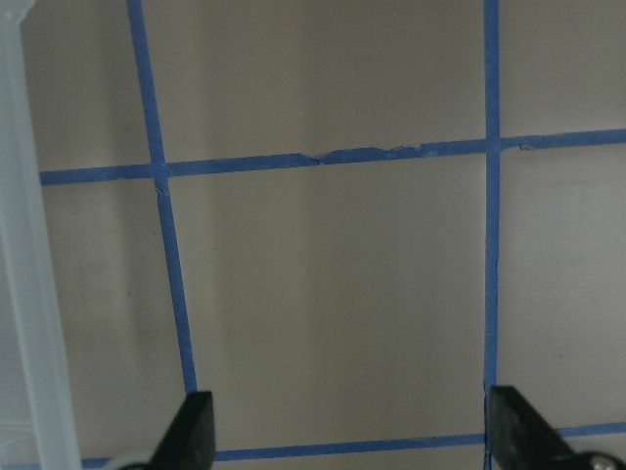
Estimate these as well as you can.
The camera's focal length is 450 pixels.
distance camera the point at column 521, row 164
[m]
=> Around 0.327 metres.
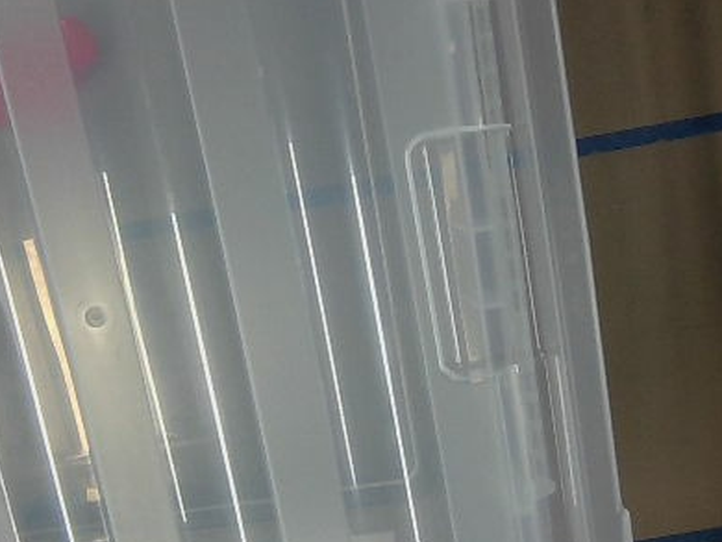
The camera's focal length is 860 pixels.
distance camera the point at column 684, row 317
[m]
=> Around 0.477 metres.
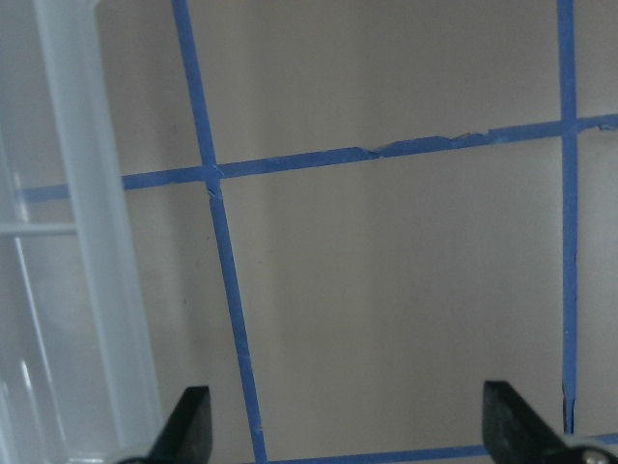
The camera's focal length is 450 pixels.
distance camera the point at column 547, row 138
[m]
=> Around 0.294 metres.
